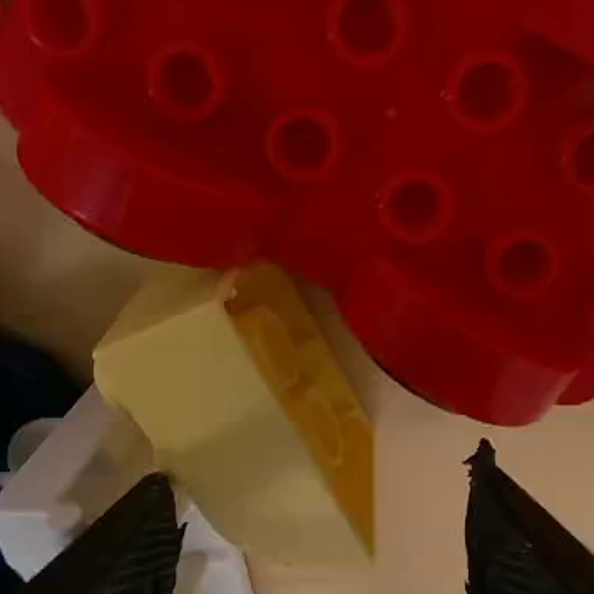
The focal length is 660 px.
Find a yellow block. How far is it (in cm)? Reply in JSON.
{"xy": [216, 360], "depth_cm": 8.5}
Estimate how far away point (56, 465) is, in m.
0.091
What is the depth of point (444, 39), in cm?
7.5
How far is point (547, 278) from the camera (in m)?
0.084
